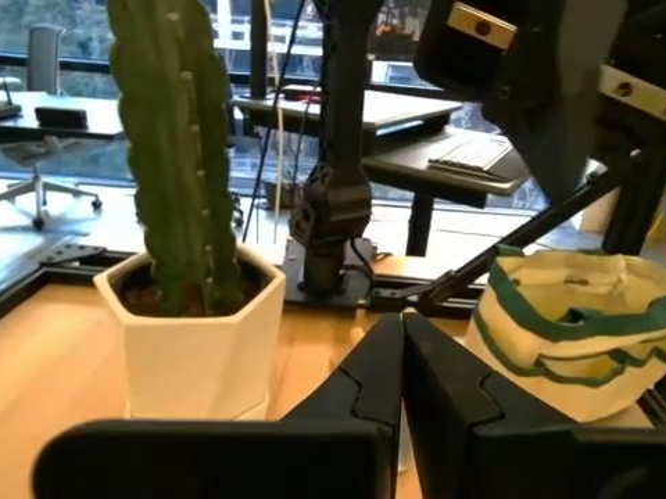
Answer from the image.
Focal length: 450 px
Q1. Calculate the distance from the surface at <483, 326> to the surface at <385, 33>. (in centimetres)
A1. 107.8 centimetres

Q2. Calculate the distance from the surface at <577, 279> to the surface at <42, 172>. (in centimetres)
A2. 365.0 centimetres

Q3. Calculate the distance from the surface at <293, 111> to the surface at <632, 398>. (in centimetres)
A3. 92.2 centimetres

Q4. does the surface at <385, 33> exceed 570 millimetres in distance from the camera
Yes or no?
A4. yes

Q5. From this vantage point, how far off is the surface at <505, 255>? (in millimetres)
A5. 425 millimetres

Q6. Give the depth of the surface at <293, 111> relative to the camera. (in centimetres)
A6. 109.4 centimetres

